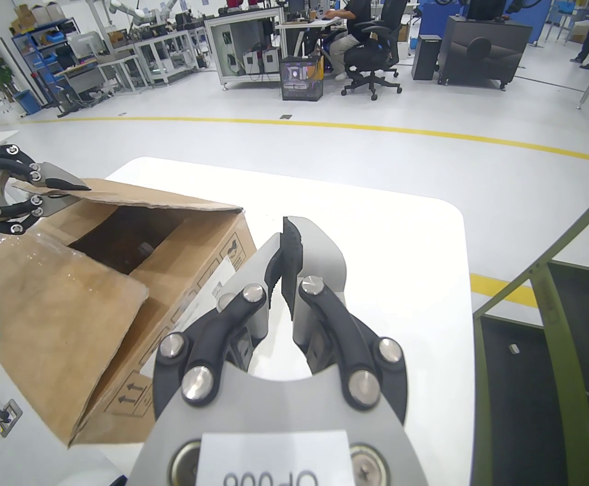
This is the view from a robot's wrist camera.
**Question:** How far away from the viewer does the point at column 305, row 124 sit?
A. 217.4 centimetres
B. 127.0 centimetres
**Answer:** A.

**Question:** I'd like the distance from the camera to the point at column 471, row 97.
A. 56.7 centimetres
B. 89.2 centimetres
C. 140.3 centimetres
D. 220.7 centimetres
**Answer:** D.

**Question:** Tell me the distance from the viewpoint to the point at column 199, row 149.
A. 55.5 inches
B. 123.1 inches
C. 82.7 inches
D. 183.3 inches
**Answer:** C.

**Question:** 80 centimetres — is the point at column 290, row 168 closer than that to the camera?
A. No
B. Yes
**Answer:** A.

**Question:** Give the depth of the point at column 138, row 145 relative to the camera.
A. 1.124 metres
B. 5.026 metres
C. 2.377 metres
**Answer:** C.

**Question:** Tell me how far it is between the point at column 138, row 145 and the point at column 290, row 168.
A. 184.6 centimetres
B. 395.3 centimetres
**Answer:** A.

